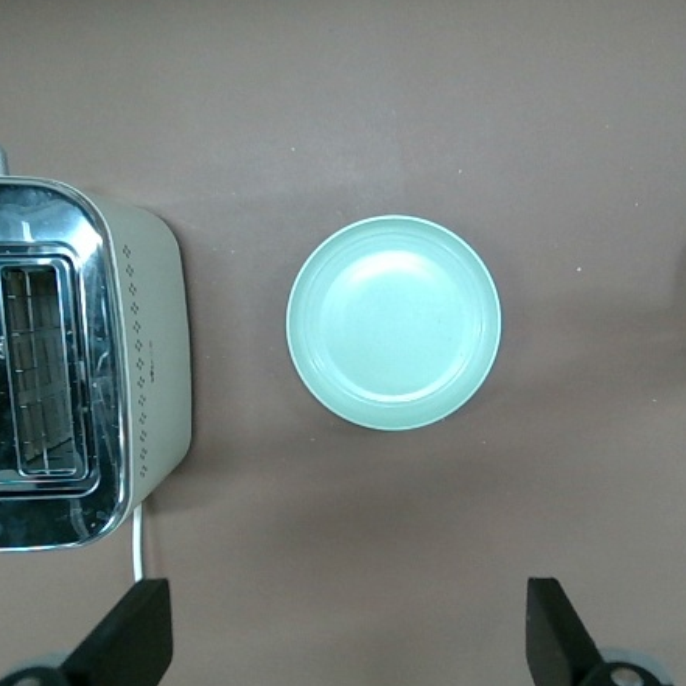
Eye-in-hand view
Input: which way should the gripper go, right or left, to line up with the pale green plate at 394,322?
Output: right
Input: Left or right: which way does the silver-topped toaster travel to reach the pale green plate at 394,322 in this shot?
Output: right
